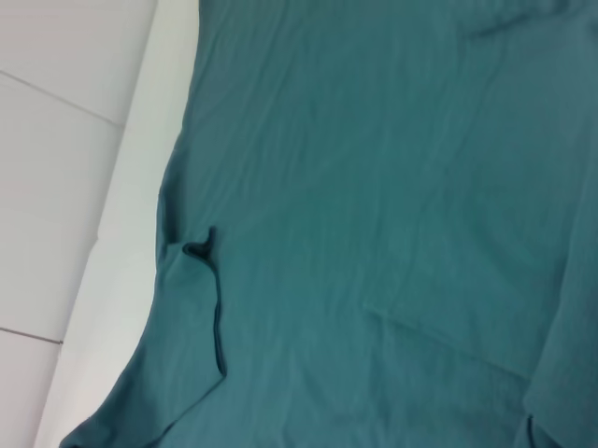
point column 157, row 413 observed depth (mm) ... 499
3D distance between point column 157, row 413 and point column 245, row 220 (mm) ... 185
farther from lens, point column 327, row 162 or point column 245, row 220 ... point column 245, row 220
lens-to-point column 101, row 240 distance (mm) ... 895
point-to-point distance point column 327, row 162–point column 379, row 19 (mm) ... 115
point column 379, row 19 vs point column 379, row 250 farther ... point column 379, row 19
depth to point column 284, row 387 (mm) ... 359
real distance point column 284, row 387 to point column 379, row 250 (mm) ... 109
